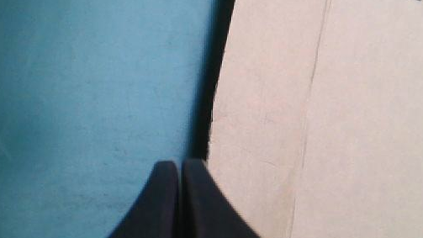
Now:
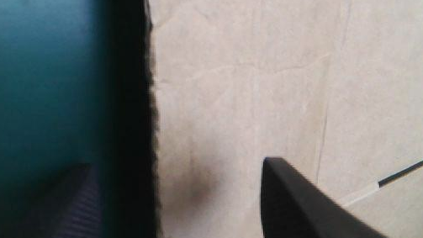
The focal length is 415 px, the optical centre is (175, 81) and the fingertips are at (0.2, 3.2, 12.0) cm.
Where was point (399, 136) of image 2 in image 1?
out of view
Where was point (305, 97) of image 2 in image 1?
[277, 181]
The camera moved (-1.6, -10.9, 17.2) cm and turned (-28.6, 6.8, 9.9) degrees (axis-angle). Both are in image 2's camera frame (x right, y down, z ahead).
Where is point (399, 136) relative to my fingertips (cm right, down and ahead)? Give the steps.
Match in image 1: out of view, so can't triangulate
Depth by eye ≈ 23.6 cm
Right of the camera = (x - centre x) · depth / focal length = (399 - 175) · 23.6 / 415 = 12.7 cm
Down from the camera = (y - centre y) · depth / focal length = (136 - 81) · 23.6 / 415 = 3.1 cm
From the fingertips = (right, down, depth) - fingertips = (12.7, 3.1, 23.6) - (0.2, 3.2, 12.0) = (12.5, -0.1, 11.6) cm
Between the fingers? no
